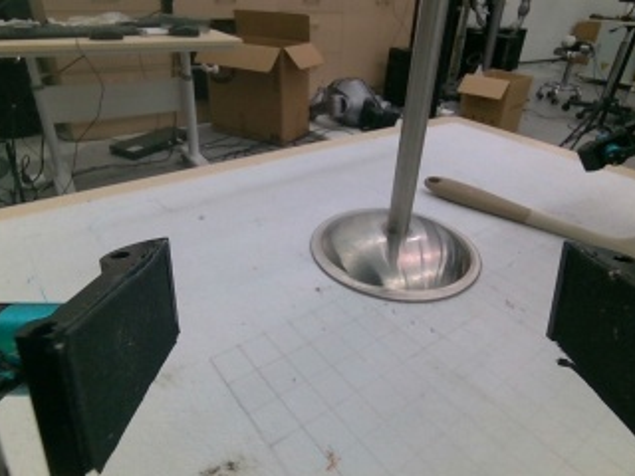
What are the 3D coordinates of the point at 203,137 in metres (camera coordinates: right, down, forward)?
(-0.643, -0.564, 2.428)

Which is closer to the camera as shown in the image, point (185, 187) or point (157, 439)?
point (157, 439)

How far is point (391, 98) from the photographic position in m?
2.98

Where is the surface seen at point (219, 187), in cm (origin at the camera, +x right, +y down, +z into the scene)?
(-11.0, -5.7, 48.3)

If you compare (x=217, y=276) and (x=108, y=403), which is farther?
(x=217, y=276)

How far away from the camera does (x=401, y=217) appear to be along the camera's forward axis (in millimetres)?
370

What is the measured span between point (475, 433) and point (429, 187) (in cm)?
30.6

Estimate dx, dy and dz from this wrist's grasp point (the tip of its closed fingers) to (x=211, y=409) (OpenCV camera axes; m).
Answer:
(-0.069, 0.088, 0.124)

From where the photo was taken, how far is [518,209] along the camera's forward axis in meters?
0.44

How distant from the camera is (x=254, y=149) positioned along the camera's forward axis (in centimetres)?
230.2

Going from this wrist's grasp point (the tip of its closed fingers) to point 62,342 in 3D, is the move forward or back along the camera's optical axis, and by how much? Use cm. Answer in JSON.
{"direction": "back", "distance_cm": 5.5}

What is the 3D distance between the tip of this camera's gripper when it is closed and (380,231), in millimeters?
285

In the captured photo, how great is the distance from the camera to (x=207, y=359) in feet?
0.88

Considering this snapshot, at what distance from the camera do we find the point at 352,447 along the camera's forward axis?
0.730 feet

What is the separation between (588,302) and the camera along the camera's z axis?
86 millimetres

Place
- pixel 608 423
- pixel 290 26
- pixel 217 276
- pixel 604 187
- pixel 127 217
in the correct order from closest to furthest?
pixel 608 423, pixel 217 276, pixel 127 217, pixel 604 187, pixel 290 26

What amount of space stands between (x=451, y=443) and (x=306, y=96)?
7.602 ft

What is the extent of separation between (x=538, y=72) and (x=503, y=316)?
13.194 ft

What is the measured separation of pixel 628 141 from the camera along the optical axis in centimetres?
37.3

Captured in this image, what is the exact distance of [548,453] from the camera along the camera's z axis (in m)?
0.23

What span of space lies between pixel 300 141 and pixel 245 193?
194.4cm

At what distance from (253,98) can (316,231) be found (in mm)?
2050

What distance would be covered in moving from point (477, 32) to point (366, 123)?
5.276ft

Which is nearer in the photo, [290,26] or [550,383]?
[550,383]

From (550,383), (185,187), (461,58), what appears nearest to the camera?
(550,383)

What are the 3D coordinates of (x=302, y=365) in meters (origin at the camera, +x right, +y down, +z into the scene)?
(-0.009, 0.080, 0.269)

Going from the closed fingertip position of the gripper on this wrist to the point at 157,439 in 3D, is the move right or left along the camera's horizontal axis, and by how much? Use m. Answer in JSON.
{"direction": "left", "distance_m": 0.093}
